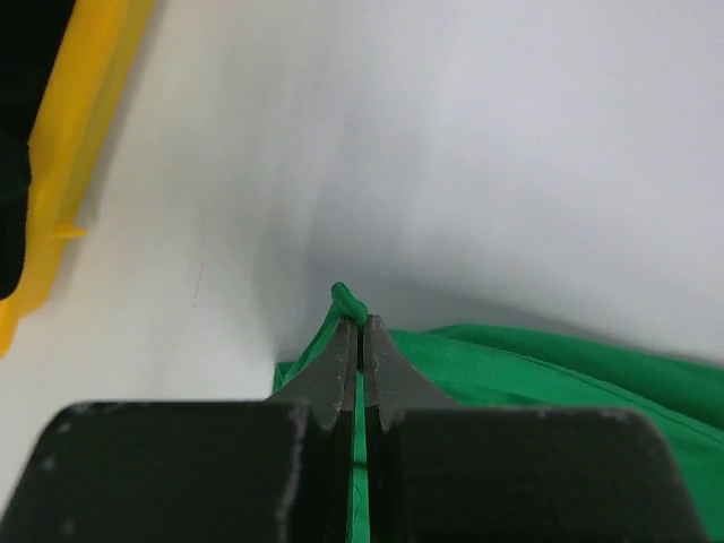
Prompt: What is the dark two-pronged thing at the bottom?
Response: A gripper

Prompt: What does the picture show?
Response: A dark two-fingered gripper is pinching green fabric on a pale surface, with a yellow-edged dark object at the upper left.

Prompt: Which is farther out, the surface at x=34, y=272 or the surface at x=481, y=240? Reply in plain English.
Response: Given the surface at x=34, y=272 and the surface at x=481, y=240, the farther one from the lens is the surface at x=481, y=240.

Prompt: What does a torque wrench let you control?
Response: How tightly a bolt is turned

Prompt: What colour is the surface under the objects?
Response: Light grey or white

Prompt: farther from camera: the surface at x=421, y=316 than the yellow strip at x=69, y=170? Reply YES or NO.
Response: YES

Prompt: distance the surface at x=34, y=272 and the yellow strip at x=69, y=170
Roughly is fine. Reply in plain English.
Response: In the real scene, the surface at x=34, y=272 and the yellow strip at x=69, y=170 are separated by 48mm, point to point.

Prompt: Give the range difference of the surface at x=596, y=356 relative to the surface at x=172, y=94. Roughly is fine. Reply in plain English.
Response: The distance from the camera to the surface at x=596, y=356 exceeds that to the surface at x=172, y=94 by 40mm.

